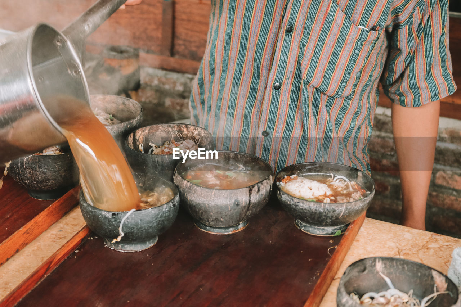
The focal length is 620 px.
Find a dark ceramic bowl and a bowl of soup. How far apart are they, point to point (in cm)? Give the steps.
Dark ceramic bowl: pixel (224, 201), depth ~ 83.3 cm
Bowl of soup: pixel (137, 220), depth ~ 80.1 cm
Offset across the image ~ 11.5 cm
Depth offset = 83.3 - 80.1 = 3.2 cm
Distance = sqrt(offset across the image**2 + depth offset**2) = sqrt(11.5**2 + 3.2**2) = 11.9 cm
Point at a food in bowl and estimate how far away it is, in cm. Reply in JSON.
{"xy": [322, 188], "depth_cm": 89.3}
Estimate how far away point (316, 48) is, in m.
1.006
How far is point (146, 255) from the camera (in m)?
0.833
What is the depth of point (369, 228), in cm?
95.0
